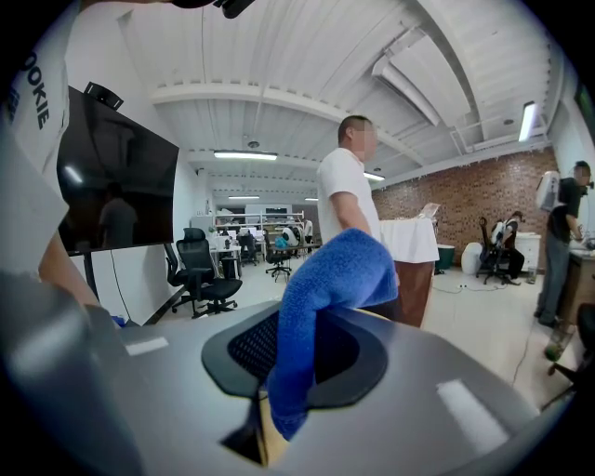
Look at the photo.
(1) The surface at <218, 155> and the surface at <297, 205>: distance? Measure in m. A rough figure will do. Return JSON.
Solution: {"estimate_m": 3.1}
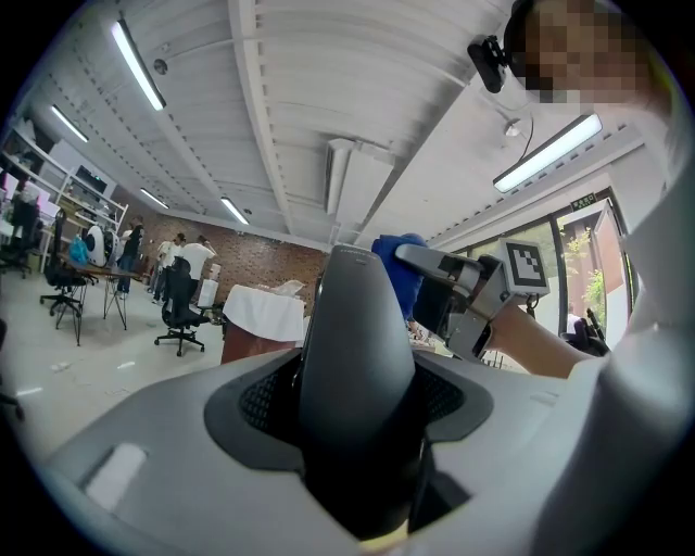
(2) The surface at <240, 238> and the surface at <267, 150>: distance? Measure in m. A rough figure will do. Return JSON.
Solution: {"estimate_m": 3.1}
